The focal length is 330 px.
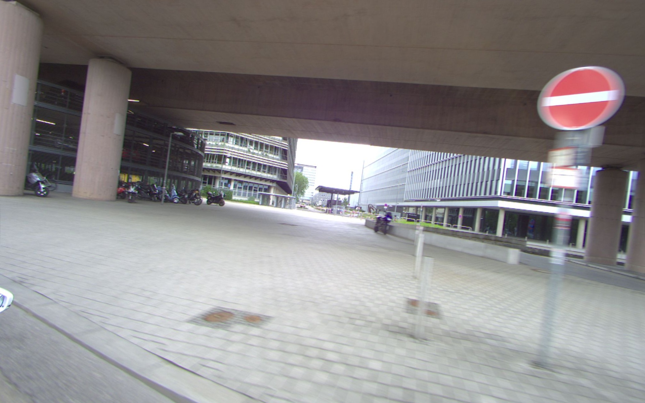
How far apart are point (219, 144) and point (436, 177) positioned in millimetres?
48600

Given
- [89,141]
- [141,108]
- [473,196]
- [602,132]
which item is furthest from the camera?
[473,196]

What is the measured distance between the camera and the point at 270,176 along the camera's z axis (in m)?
73.4

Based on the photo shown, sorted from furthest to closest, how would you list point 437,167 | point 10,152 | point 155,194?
point 437,167, point 155,194, point 10,152

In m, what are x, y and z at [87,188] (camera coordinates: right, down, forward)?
(-12.49, -1.10, 17.50)

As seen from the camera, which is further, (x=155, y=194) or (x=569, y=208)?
(x=155, y=194)

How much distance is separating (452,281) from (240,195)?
58.7 m

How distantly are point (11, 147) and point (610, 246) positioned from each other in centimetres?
3699

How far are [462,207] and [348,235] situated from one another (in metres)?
57.6

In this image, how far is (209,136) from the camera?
67.0 m

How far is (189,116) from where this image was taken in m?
29.8

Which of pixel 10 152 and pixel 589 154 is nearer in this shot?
pixel 589 154

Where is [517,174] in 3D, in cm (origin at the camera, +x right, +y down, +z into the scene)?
(3005, -539, 5141)

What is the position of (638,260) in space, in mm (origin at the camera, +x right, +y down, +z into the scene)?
(20180, 3057, 21251)

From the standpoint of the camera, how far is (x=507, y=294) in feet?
20.8

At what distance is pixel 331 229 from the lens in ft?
56.2

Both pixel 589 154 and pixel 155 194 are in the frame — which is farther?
pixel 155 194

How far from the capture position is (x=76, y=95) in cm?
2140

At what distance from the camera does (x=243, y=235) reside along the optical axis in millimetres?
10325

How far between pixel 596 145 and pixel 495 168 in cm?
5828

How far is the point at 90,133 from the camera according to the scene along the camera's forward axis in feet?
57.3

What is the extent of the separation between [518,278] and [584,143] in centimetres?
613

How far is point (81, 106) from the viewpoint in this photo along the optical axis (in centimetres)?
2174
